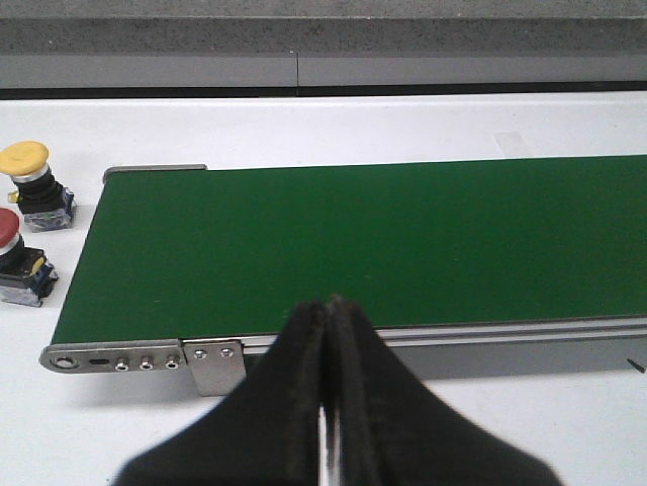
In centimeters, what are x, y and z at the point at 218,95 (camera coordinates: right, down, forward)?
(-12.3, -14.6, 58.1)

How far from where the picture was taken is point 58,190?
16.56 inches

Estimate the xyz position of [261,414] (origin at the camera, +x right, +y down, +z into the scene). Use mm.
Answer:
(-9, 26, 67)

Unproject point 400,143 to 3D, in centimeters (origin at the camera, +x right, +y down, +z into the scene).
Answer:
(8.2, -8.3, 53.2)

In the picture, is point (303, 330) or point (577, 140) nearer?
point (303, 330)

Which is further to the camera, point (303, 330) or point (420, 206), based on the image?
point (420, 206)

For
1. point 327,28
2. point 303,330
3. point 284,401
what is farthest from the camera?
point 327,28

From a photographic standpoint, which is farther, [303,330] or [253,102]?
[253,102]

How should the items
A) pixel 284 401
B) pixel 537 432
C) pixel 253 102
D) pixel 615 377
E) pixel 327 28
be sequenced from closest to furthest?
pixel 284 401
pixel 537 432
pixel 615 377
pixel 327 28
pixel 253 102

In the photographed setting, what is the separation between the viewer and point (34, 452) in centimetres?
31.2

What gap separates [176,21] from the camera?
505mm

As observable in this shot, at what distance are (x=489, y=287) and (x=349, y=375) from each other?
10.44 inches

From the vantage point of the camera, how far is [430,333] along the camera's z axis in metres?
0.304

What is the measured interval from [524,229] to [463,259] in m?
0.057

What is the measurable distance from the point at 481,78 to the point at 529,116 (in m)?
0.071

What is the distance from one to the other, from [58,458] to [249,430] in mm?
316

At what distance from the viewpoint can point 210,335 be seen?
29.5 centimetres

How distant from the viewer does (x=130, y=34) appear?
515 millimetres

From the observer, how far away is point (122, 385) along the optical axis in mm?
344

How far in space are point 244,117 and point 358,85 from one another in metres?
0.140

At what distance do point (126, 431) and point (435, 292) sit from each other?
0.218m

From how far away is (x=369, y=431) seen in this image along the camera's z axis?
65 mm

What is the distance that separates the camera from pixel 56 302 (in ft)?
1.272
